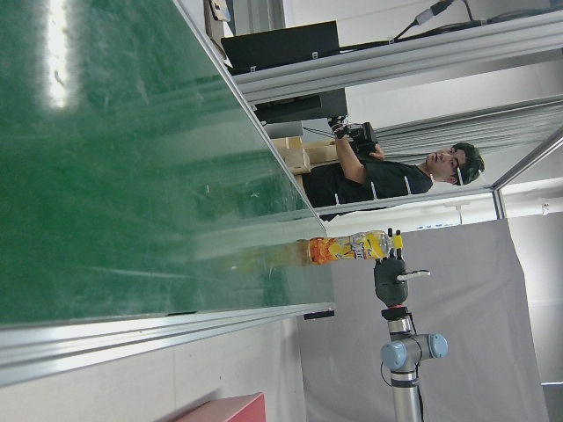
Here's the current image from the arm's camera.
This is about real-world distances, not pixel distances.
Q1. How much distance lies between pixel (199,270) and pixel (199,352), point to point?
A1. Around 20.9 inches

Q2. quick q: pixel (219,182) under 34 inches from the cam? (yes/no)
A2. Yes

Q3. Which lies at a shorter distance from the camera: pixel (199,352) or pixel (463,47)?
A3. Pixel (463,47)

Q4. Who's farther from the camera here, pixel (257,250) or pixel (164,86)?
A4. Pixel (257,250)

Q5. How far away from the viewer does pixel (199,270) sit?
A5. Around 12.0 inches

